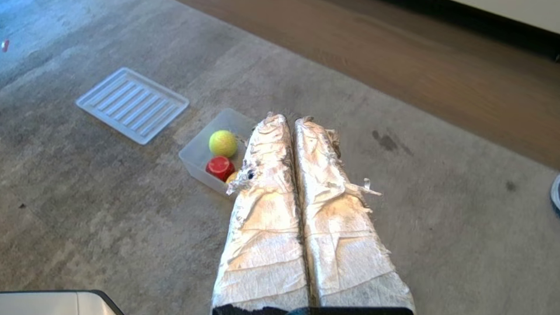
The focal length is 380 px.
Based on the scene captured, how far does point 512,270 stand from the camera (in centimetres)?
76.7

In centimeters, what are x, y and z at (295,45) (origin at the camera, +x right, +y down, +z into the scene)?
(4.7, -35.8, 119.7)

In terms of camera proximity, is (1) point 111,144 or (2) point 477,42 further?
(2) point 477,42

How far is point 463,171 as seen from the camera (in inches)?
35.69

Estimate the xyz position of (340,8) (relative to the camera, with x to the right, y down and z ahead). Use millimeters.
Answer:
(209, -527, 1331)

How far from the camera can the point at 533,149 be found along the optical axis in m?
0.957

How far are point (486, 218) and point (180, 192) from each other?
2.213 ft

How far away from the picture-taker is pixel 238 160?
856mm

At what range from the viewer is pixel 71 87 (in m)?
1.062

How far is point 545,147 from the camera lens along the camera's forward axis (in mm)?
961

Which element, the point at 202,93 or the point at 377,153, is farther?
the point at 202,93

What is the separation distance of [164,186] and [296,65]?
53.8 cm

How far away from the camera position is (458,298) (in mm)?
728

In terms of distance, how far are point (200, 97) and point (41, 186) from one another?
0.456m

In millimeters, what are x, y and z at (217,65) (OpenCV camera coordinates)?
(-192, -278, 1123)

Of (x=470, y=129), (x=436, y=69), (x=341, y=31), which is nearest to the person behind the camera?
(x=470, y=129)

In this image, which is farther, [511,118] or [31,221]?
[511,118]

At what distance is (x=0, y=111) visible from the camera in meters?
0.999

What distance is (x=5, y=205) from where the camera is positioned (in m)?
0.822

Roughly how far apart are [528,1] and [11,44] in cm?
157.8

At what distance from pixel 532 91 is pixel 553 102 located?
0.191ft

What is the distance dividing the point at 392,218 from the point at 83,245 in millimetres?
661

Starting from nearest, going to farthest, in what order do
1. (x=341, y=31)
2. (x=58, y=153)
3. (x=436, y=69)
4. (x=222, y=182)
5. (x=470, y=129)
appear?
(x=222, y=182) → (x=58, y=153) → (x=470, y=129) → (x=436, y=69) → (x=341, y=31)
